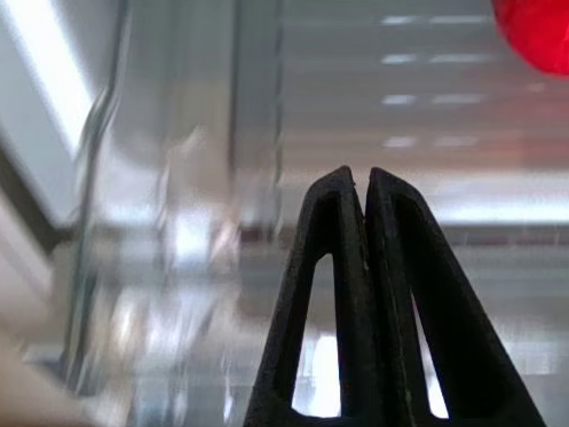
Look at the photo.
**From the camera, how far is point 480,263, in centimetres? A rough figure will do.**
37

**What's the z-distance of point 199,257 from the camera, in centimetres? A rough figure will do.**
37

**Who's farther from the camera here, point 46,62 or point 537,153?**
point 537,153

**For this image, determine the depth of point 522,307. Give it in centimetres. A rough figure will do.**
36

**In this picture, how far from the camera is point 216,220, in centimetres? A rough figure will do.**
36

